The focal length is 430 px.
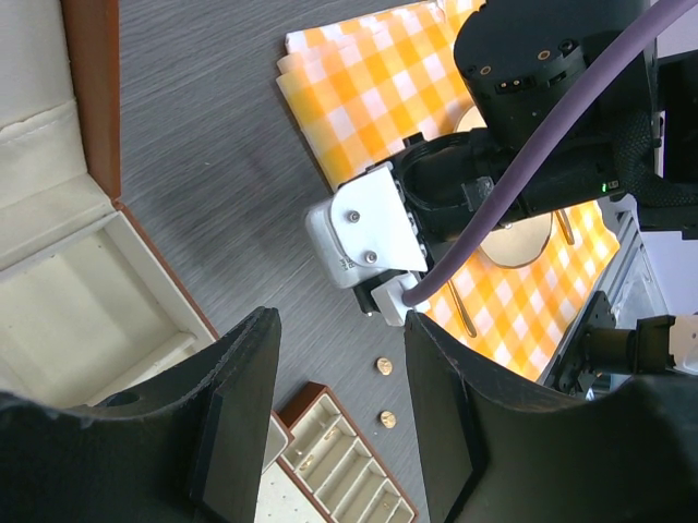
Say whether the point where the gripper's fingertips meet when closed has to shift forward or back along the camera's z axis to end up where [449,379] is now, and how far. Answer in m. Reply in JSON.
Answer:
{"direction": "back", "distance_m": 0.065}

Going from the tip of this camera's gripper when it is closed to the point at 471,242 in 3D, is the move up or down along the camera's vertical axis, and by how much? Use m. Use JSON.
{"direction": "up", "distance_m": 0.027}

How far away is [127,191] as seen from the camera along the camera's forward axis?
0.271 m

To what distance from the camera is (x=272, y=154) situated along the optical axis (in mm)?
336

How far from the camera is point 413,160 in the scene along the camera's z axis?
25.3 cm

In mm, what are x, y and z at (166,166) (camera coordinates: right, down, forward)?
(-123, -66, 286)

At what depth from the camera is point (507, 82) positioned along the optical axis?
166mm

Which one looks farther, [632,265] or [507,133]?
[632,265]

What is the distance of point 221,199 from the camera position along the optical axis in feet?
1.011

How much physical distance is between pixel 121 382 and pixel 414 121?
0.345 metres

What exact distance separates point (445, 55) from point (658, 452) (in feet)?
1.640

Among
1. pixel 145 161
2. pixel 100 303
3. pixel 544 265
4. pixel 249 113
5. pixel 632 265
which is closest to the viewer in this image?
pixel 100 303

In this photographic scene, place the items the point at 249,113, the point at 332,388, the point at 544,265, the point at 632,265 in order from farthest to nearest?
the point at 632,265, the point at 544,265, the point at 332,388, the point at 249,113

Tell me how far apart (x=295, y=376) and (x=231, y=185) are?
152mm

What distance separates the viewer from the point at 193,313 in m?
0.228

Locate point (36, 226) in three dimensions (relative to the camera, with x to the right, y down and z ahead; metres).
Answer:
(-0.142, -0.017, 0.192)

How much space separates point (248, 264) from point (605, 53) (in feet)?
0.813

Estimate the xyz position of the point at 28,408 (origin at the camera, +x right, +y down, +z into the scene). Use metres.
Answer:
(-0.028, 0.013, 0.037)

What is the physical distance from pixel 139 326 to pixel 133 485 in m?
0.233

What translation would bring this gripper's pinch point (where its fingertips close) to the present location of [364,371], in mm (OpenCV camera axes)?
(16, 75, 224)

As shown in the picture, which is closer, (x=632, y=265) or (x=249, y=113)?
(x=249, y=113)

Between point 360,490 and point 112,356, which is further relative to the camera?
point 360,490

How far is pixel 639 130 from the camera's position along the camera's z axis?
0.178 metres

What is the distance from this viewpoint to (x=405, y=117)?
42.4 cm

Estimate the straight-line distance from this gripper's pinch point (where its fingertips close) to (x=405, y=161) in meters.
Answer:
0.127

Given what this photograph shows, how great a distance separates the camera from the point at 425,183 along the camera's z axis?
247 millimetres

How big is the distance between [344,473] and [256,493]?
25.5 cm
